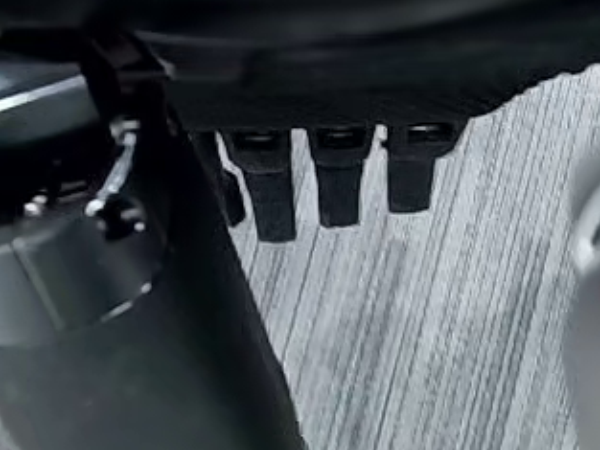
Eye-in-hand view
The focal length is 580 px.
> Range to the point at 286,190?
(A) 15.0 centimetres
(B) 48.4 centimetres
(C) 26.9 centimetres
(A) 15.0 centimetres
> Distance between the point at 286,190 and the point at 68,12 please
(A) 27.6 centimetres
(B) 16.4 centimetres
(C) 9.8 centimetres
(C) 9.8 centimetres
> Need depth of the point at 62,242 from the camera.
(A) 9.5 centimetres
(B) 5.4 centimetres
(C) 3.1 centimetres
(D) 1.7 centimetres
(B) 5.4 centimetres
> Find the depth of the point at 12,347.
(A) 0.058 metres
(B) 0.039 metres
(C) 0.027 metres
(A) 0.058 metres
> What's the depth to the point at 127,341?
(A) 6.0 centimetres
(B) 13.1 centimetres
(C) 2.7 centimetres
(A) 6.0 centimetres
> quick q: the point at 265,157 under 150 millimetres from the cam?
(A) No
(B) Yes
(B) Yes
